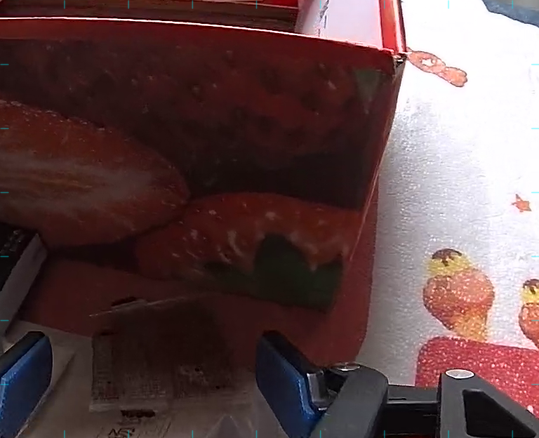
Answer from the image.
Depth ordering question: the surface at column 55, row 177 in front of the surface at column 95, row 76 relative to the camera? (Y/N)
N.
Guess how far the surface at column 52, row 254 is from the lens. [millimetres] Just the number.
223
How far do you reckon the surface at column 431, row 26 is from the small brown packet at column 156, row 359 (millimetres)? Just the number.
316
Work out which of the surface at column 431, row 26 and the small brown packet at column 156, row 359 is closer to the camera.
small brown packet at column 156, row 359
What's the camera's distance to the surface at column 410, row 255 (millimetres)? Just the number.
238
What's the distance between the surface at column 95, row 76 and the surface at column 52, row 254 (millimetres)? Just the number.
114
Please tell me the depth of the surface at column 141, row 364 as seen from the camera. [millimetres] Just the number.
172
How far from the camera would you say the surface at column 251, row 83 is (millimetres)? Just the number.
132
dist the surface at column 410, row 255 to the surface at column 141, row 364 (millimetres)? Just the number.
132
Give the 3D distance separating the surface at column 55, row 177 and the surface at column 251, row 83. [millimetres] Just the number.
87
